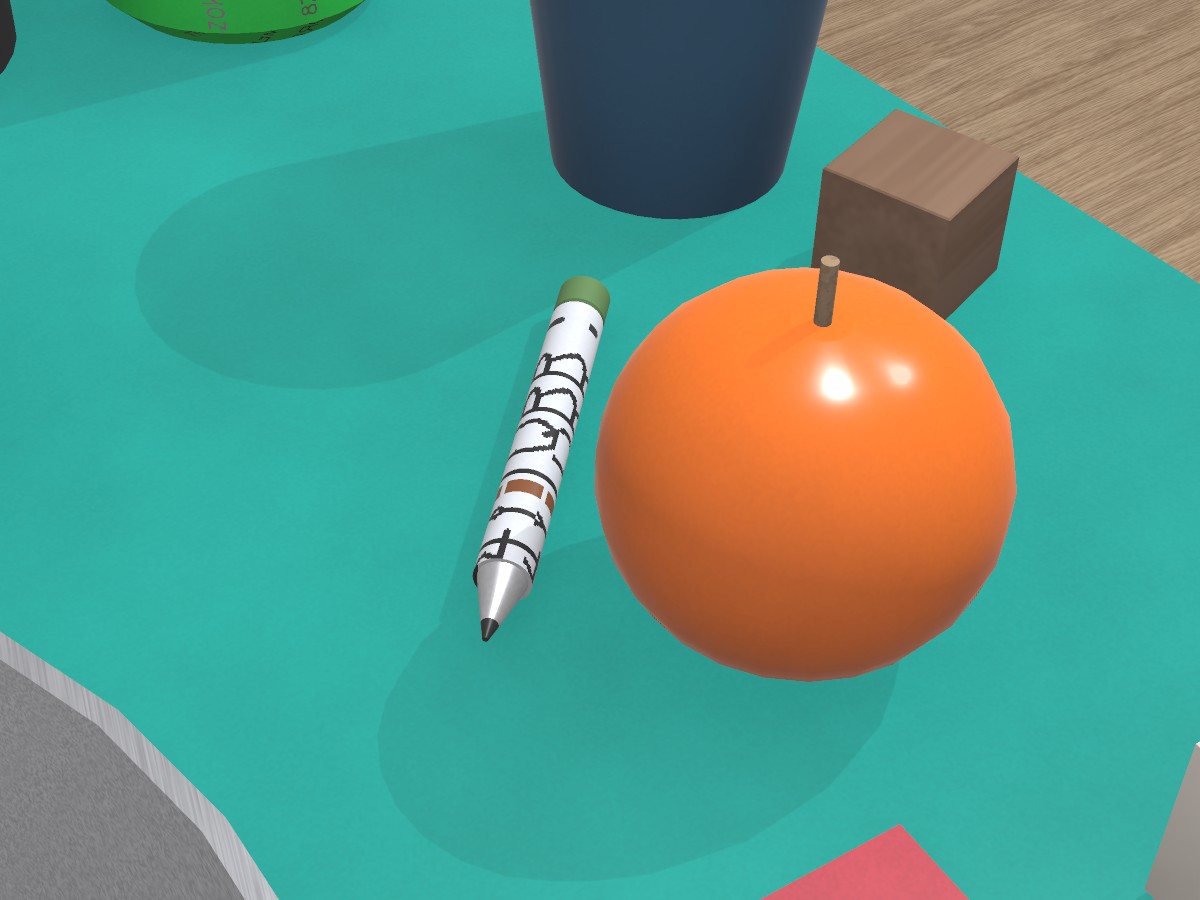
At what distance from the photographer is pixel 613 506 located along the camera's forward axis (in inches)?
10.68

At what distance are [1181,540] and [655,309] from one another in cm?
10.2

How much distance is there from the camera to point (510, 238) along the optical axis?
1.220 ft

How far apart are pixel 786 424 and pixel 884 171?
0.347ft

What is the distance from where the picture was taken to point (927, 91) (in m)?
2.138

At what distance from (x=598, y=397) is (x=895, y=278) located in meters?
0.059

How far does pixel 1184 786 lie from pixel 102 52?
11.07 inches

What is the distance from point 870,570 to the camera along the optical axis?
0.256 meters

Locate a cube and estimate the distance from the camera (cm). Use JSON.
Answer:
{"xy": [916, 210], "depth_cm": 33.9}

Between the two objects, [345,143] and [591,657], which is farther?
[345,143]

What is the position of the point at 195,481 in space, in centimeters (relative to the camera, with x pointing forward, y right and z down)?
(31.9, -6.6, 0.5)

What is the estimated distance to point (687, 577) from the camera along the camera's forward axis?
10.34 inches

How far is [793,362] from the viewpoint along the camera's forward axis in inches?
10.19

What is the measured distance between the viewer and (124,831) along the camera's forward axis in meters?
0.219

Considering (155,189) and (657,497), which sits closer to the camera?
(657,497)

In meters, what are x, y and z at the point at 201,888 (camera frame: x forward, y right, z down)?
(0.211, -0.043, 0.047)

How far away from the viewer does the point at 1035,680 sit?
0.291 meters

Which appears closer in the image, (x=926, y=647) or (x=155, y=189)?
(x=926, y=647)
